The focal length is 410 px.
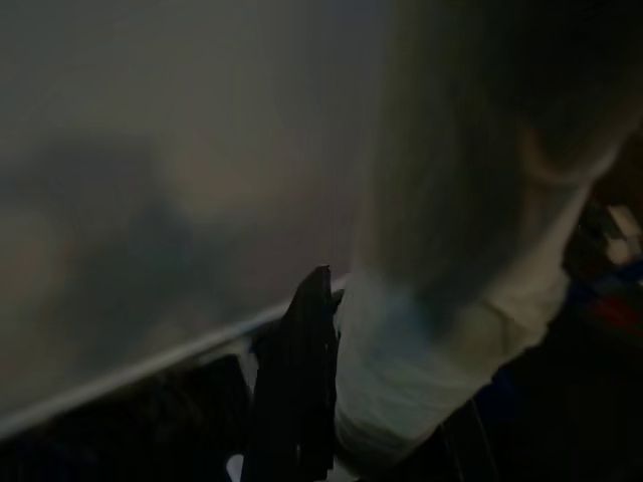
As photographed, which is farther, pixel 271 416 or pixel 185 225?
pixel 185 225

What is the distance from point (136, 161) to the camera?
24.5cm

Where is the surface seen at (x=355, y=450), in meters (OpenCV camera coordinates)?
(0.005, 0.034, 0.067)

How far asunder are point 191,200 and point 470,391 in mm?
275

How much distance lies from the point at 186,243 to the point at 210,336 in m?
0.350

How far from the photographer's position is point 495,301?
55 millimetres

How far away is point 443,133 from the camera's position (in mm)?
48

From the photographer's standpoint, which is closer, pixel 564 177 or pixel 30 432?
pixel 564 177

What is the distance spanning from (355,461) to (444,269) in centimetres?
3.7

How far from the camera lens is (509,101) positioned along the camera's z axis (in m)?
0.044

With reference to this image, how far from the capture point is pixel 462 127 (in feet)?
0.153

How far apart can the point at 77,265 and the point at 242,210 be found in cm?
12.8

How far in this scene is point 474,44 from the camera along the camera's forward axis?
43mm

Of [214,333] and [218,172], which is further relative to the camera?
[214,333]

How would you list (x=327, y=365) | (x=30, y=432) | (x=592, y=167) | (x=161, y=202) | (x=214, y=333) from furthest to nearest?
(x=214, y=333), (x=30, y=432), (x=161, y=202), (x=327, y=365), (x=592, y=167)

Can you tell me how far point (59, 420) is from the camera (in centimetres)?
51.0

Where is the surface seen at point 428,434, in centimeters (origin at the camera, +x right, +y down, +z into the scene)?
(1.6, 3.0, 6.4)

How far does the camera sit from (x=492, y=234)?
5.1cm

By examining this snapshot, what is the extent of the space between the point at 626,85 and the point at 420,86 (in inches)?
0.80

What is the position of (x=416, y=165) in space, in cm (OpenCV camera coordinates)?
(1.1, -0.9, 5.1)

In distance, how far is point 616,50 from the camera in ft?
0.131

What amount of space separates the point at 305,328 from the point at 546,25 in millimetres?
58

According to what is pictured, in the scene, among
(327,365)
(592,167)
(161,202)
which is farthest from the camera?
(161,202)
